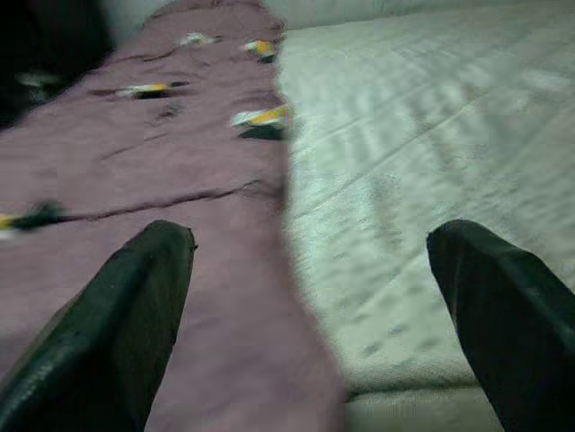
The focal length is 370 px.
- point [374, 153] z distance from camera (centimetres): 38.1
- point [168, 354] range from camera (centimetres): 8.3
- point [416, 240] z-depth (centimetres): 25.6
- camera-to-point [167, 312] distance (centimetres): 8.2
